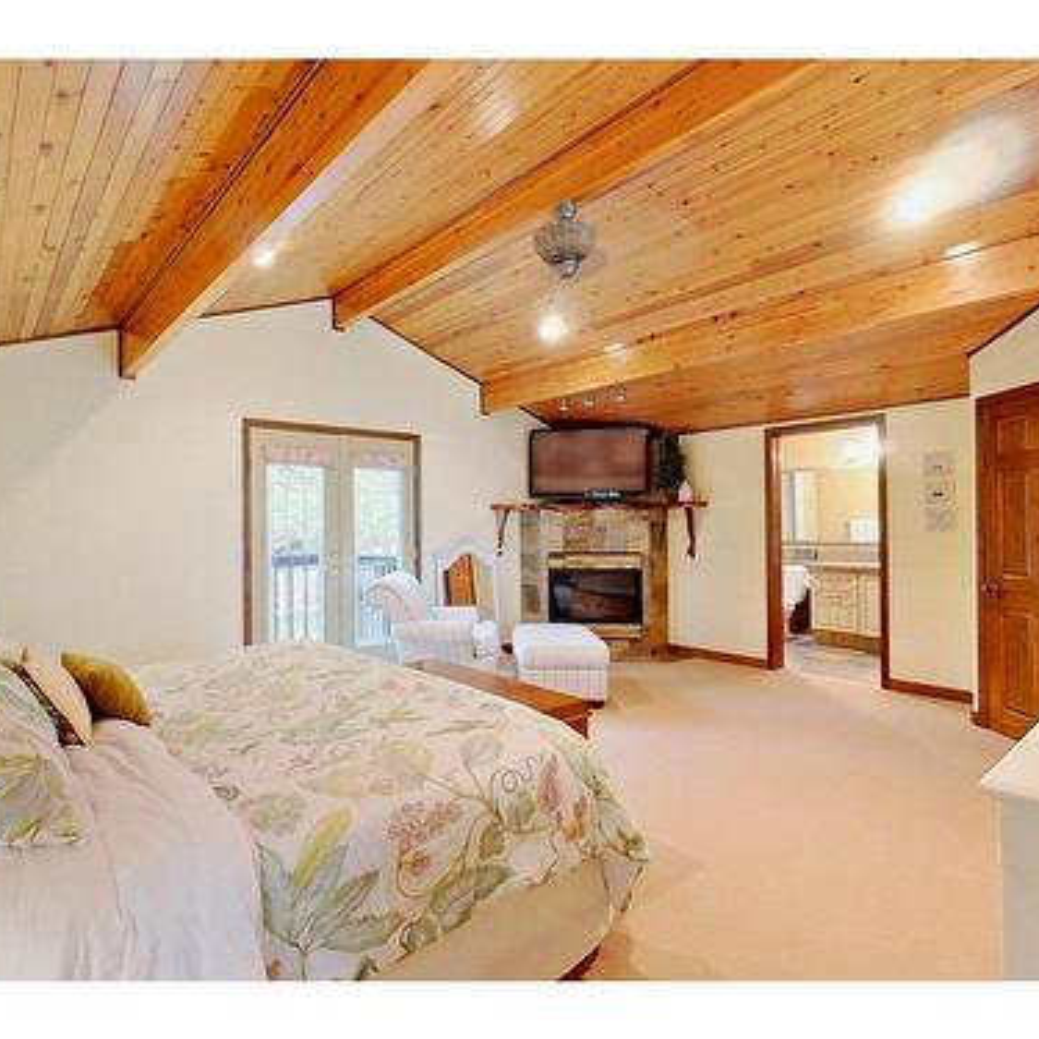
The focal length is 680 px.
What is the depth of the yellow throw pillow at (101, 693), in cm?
196.2
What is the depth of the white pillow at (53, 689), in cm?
174.1
